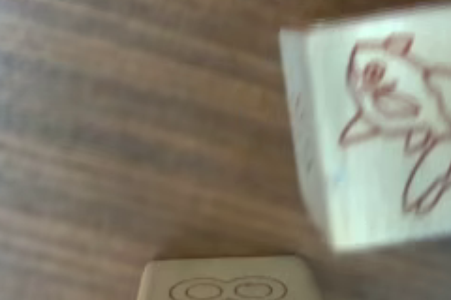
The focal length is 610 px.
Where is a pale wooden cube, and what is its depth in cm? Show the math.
Location: (408, 81)
Edges: (403, 12), (434, 237)
Size in pixels = √((434 − 403)² + (237 − 12)²) = 227 px
True size ≈ 3.1 cm
Depth = focal length × true size ÷ size in pixels = 610 × 3.1 ÷ 227 = 8.3 cm
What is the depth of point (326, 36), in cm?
7.9
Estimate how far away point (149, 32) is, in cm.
10.8
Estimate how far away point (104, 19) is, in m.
0.107
